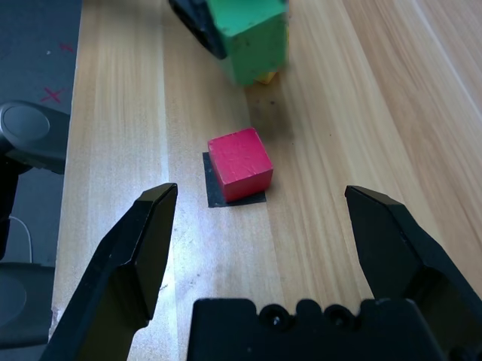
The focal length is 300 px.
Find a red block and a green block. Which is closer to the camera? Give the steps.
Red block: at (239, 162), depth ≈ 22.4 cm
Green block: at (248, 31), depth ≈ 16.7 cm
Compare the depths: 16.7 < 22.4
Answer: green block
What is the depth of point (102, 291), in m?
0.071
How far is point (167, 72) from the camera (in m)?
0.311
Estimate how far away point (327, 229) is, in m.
0.242
